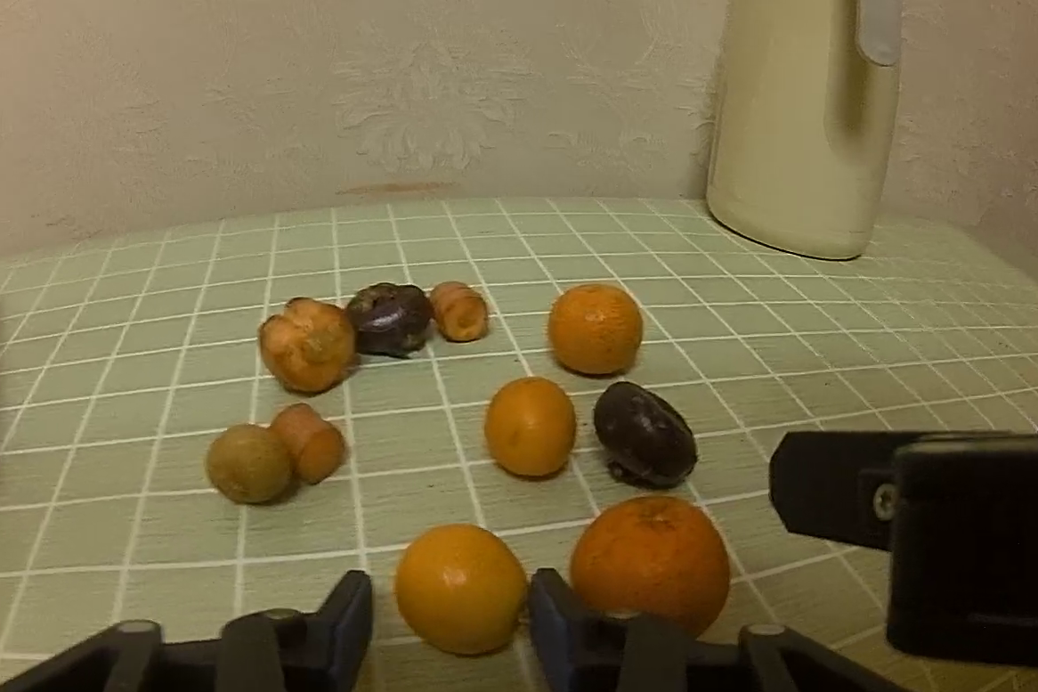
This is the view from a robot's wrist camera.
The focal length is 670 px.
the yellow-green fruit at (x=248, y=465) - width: 2.6 cm
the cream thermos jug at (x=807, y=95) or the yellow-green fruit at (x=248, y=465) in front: The yellow-green fruit
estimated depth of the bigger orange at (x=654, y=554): 15.1 cm
